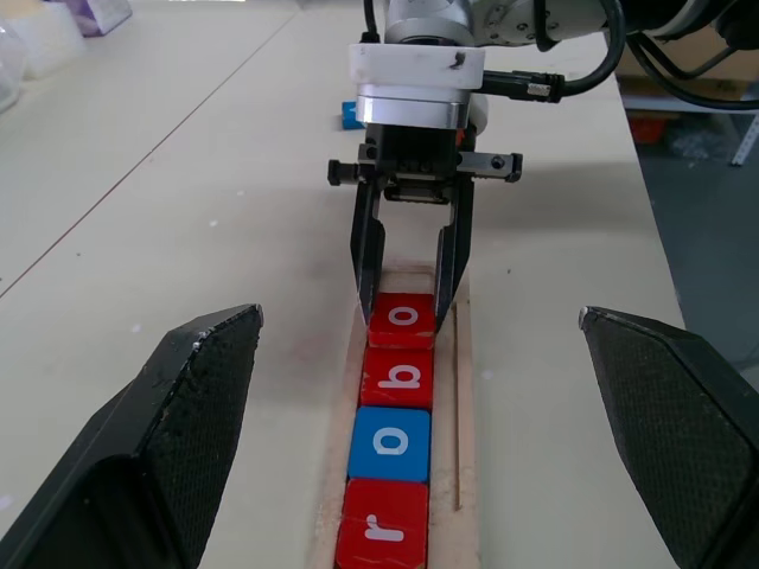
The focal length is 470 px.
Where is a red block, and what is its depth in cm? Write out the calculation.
Position in the image: (383, 526)
Edges: (341, 523), (426, 526)
Size in pixels = sqrt((426 - 341)^2 + (526 - 523)^2) = 85 px
Physical size: about 3.1 cm
Distance = focal length * physical size / size in pixels = 470 * 3.1 / 85 = 17.1 cm
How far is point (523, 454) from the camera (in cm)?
19.0
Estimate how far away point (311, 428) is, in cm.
20.6
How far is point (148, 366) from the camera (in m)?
0.07
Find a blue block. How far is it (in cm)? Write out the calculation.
Position in the image: (391, 438)
Edges: (352, 441), (429, 446)
Size in pixels = sqrt((429 - 352)^2 + (446 - 441)^2) = 77 px
Physical size: about 3.1 cm
Distance = focal length * physical size / size in pixels = 470 * 3.1 / 77 = 18.9 cm
